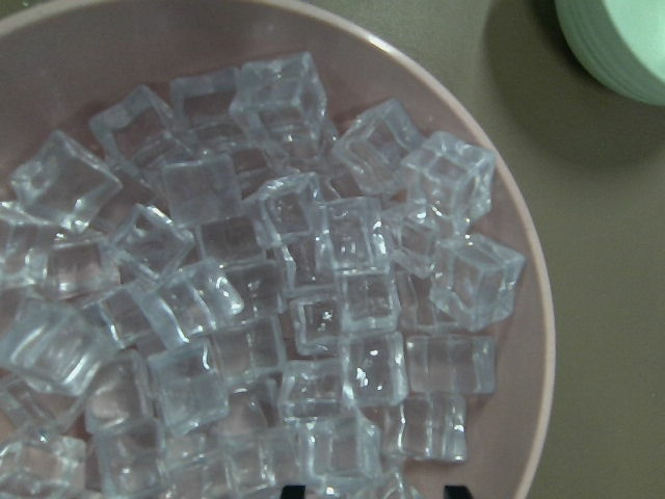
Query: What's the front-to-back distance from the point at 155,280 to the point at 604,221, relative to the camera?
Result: 99mm
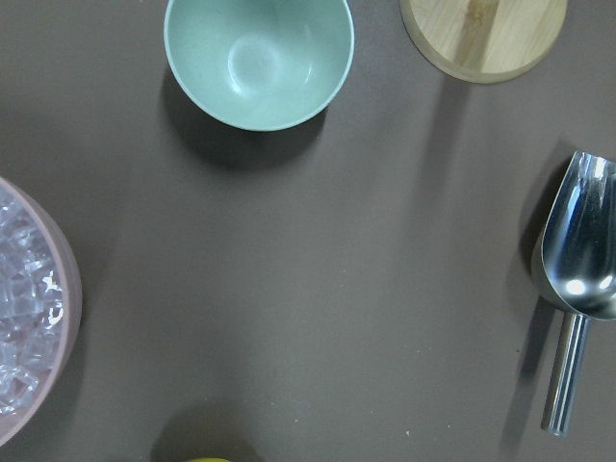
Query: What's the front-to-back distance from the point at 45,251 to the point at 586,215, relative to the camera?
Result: 96mm
